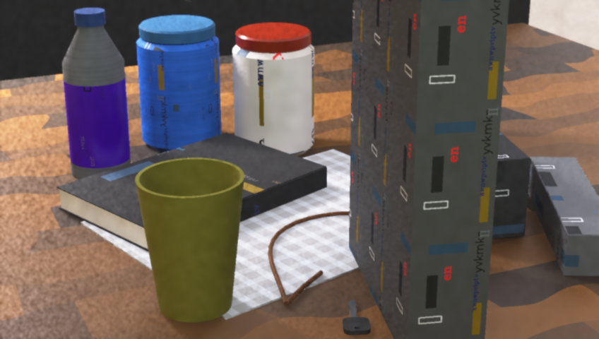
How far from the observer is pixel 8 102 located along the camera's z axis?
1.310 meters

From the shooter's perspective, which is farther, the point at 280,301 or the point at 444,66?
the point at 280,301

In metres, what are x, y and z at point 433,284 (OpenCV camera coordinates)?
(0.092, 0.079, 0.710)

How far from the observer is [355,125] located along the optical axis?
849 millimetres

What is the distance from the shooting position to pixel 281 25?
1.131 metres

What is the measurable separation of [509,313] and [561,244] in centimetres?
10.0

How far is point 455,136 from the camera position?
0.673m

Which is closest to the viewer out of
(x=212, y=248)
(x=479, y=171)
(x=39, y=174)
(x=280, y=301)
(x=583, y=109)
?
(x=479, y=171)

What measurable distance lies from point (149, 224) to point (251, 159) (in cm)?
29.9

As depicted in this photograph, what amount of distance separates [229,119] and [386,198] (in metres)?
0.519

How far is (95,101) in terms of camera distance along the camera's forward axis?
102.8 cm

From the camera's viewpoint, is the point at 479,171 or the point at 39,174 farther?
the point at 39,174

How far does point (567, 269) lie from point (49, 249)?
44.5 centimetres

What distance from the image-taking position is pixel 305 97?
1105 millimetres

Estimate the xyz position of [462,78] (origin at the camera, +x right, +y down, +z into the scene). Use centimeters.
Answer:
(10.4, -5.8, 65.9)

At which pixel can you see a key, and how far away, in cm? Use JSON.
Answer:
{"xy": [355, 322], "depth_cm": 78.2}

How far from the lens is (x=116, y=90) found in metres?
1.037

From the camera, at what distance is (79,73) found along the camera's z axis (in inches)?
40.09

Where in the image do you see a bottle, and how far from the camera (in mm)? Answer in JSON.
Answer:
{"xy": [95, 98], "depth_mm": 1027}
